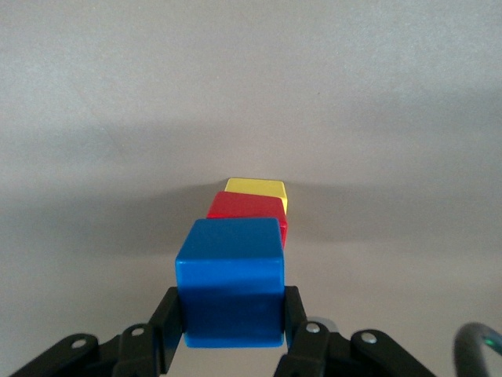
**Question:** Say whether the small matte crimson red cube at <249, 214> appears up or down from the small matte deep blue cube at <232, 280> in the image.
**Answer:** up

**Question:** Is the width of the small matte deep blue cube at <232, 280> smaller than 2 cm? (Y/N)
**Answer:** N

